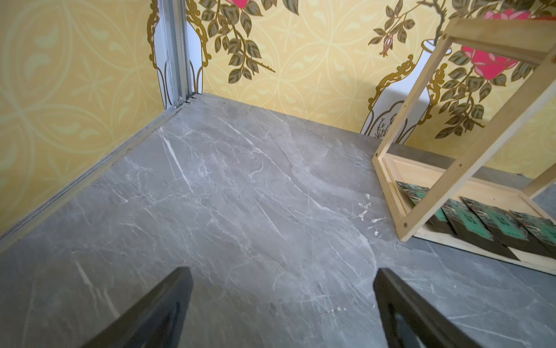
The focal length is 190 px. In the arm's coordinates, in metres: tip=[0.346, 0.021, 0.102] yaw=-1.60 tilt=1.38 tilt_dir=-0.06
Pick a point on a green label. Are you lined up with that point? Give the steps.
Green label: pixel (508, 228)
Going straight down, the gripper lands at: (254, 340)
Gap right in the picture ≈ 0.356 m
Gap up in the picture ≈ 0.129 m
Picture right, in the arm's axes = (cos(yaw), sin(yaw)) = (cos(-1.60), sin(-1.60)) = (-0.029, -1.000)
Picture up, in the arm's axes = (-sin(yaw), cos(yaw)) = (1.000, -0.029)
Move = gap right · picture right + gap up · picture up = 0.356 · (-0.029, -1.000) + 0.129 · (1.000, -0.029) = (0.119, -0.360) m
Goal = tip + move = (0.346, 0.021) + (0.119, -0.360) = (0.465, -0.339) m
Distance to move = √(0.119² + (-0.360)²) = 0.379 m
Lined up (within 0.02 m)? 0.379 ≥ 0.02, so no
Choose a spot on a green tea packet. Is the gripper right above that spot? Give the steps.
Green tea packet: pixel (472, 231)
Going straight down, the gripper lands at: (254, 340)
Gap right in the picture ≈ 0.279 m
Gap up in the picture ≈ 0.114 m
Picture right, in the arm's axes = (cos(yaw), sin(yaw)) = (cos(-1.60), sin(-1.60)) = (-0.029, -1.000)
Picture up, in the arm's axes = (-sin(yaw), cos(yaw)) = (1.000, -0.029)
Move = gap right · picture right + gap up · picture up = 0.279 · (-0.029, -1.000) + 0.114 · (1.000, -0.029) = (0.106, -0.282) m
Goal = tip + move = (0.346, 0.021) + (0.106, -0.282) = (0.452, -0.261) m
Distance to move = √(0.106² + (-0.282)²) = 0.301 m
Lined up (within 0.02 m)? 0.301 ≥ 0.02, so no
